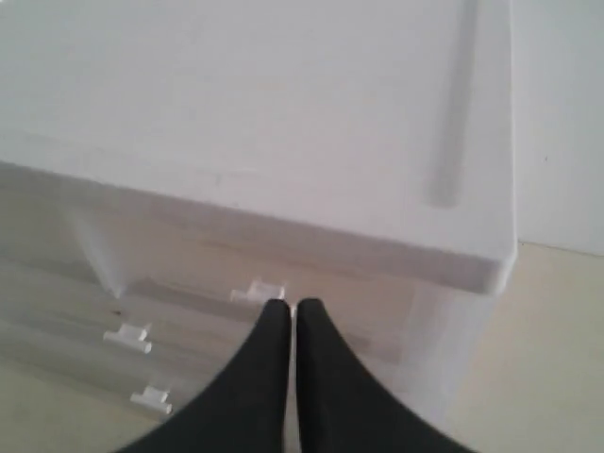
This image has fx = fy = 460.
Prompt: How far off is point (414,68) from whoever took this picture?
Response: 23.3 cm

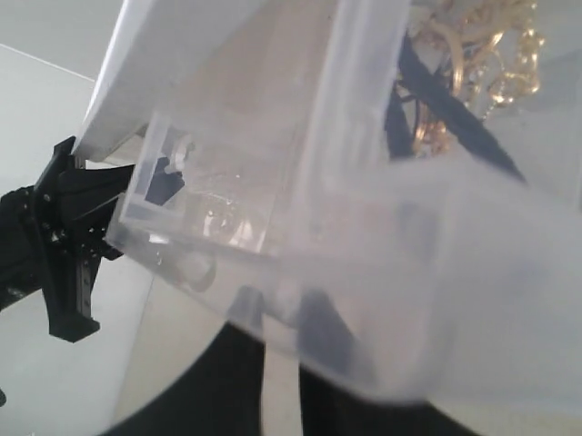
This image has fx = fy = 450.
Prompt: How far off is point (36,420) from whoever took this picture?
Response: 77.7 cm

